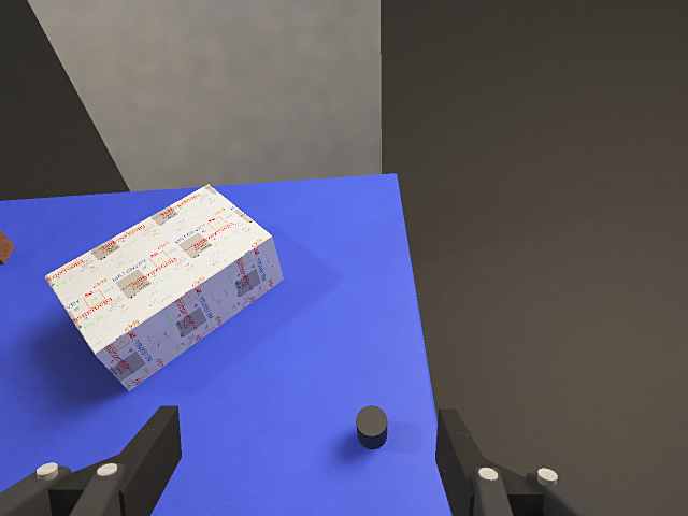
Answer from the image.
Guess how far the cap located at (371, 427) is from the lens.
About 29.5 cm from the camera.
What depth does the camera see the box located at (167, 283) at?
Around 34.4 cm.
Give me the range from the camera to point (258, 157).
90.9 cm.
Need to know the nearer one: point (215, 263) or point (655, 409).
It looks like point (215, 263) is nearer.
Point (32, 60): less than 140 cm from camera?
No
